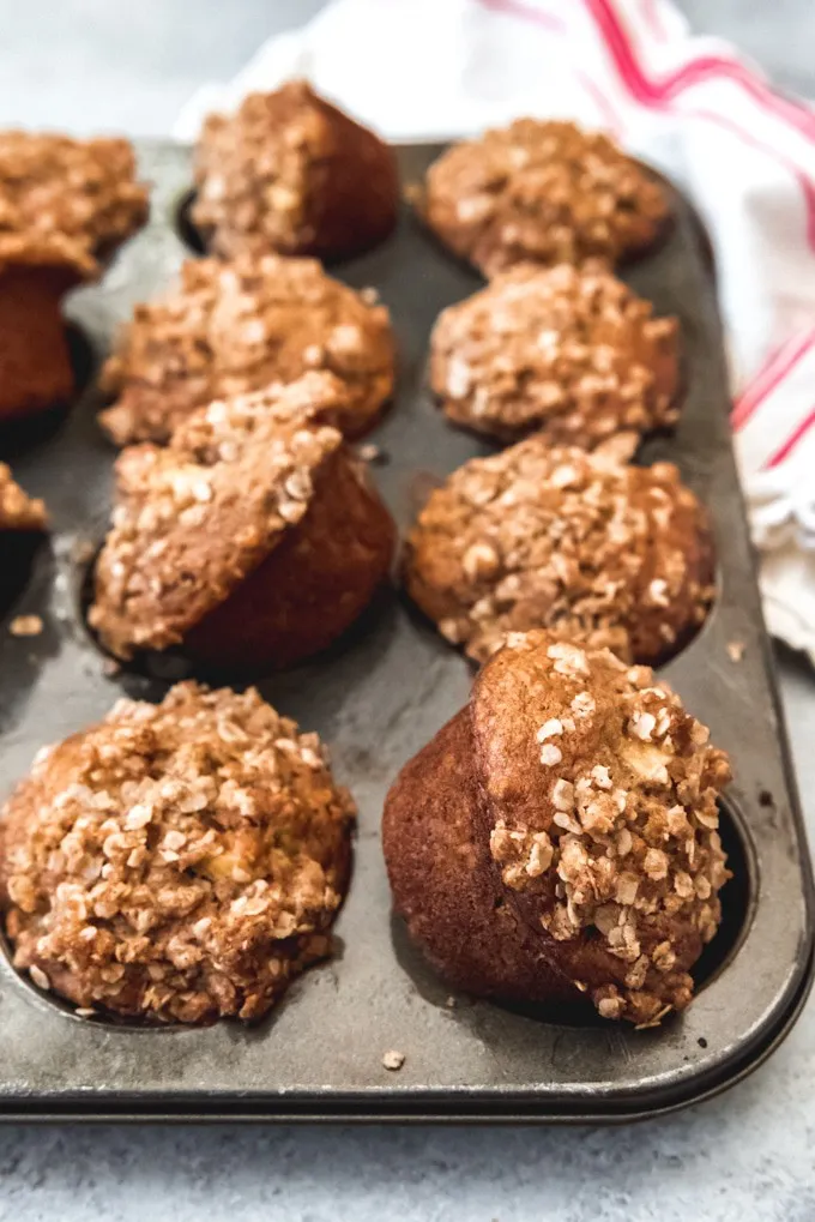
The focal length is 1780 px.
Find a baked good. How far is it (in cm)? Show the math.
Location: (562, 834)
Edges: (537, 632), (607, 1017)
Span in pixels = √((607 - 537)² + (1017 - 632)²) = 391 px
Real span ≈ 7.9 cm
Depth = focal length · real span / span in pixels = 1780 · 7.9 / 391 = 36.0 cm
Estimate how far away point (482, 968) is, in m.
0.368
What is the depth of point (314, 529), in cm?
40.3
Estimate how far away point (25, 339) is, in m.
0.461
